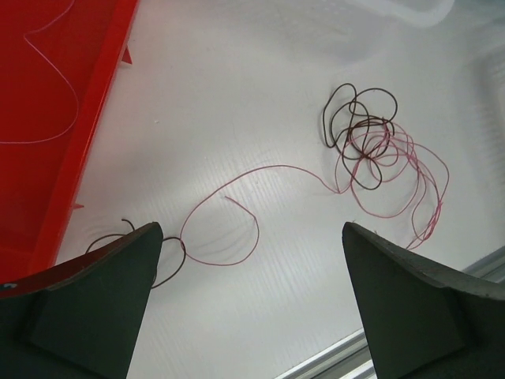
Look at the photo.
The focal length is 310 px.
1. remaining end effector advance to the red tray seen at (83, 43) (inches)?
Around 8.3 in
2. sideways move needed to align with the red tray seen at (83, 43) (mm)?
Left by 160 mm
